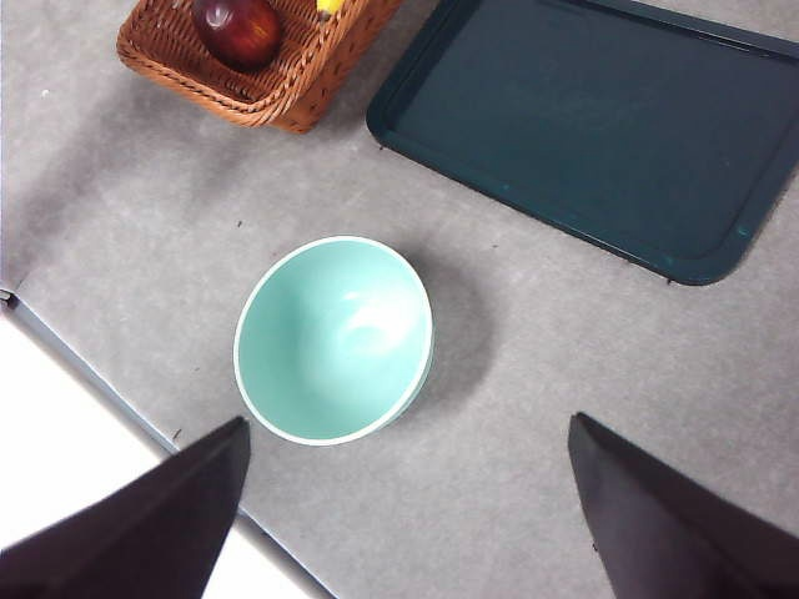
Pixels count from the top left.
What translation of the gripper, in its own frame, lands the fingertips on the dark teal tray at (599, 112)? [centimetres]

right by 12.2 cm; up by 5.2 cm; forward by 27.8 cm

